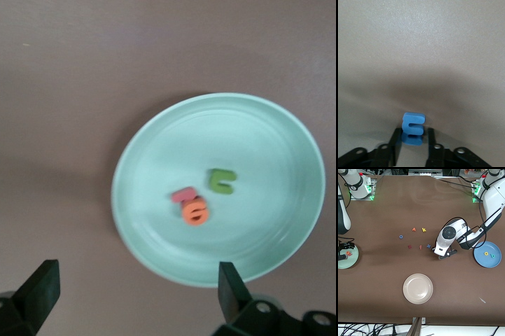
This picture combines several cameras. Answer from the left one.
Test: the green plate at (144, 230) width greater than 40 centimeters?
No.

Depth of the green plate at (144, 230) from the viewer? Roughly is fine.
Approximately 28 centimeters.

